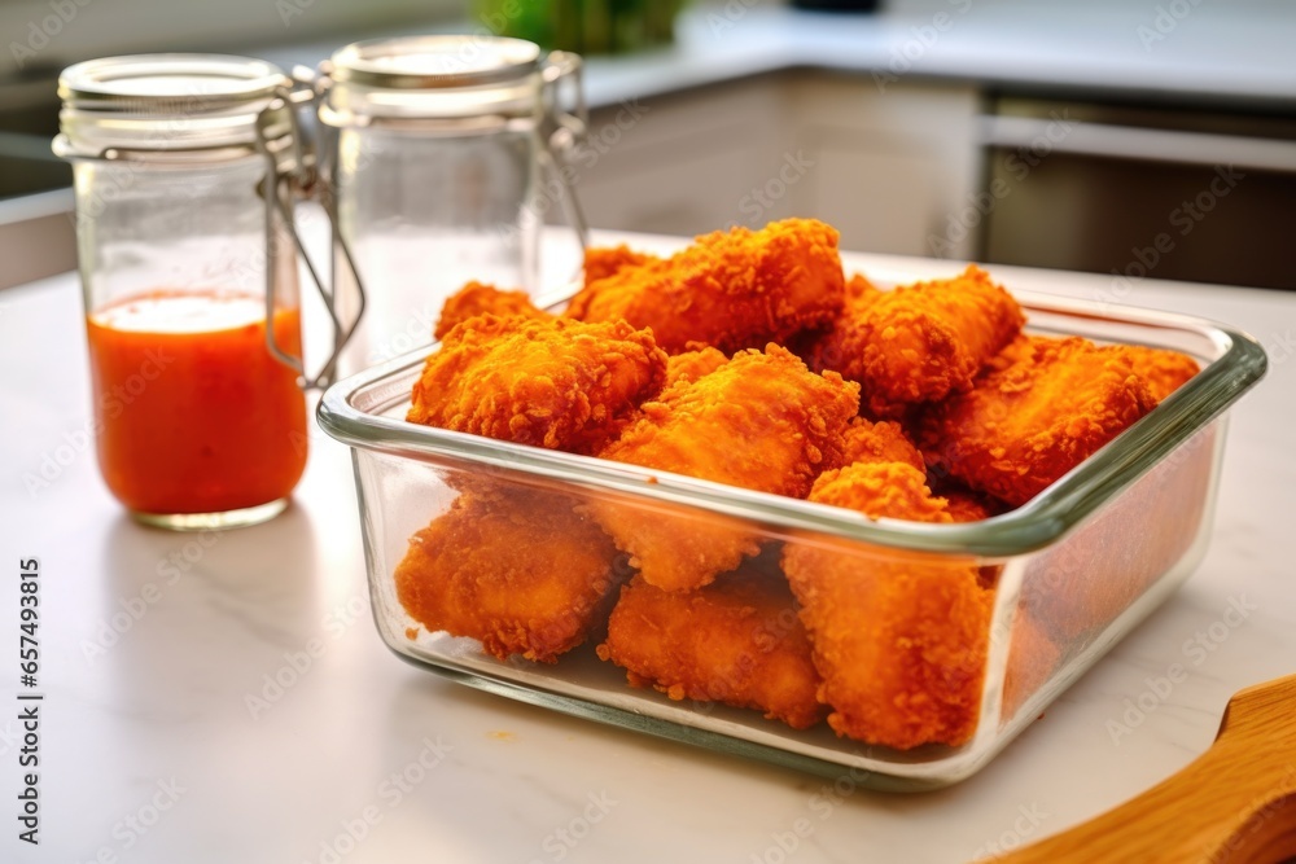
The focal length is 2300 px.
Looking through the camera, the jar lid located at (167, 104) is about 0.65 metres away.
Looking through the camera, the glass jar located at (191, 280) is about 0.69 metres away.
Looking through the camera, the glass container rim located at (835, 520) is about 0.50 metres away.
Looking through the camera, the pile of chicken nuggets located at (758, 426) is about 0.55 metres away.
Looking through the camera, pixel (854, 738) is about 0.53 metres away.
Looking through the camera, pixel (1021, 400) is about 0.59 metres away.
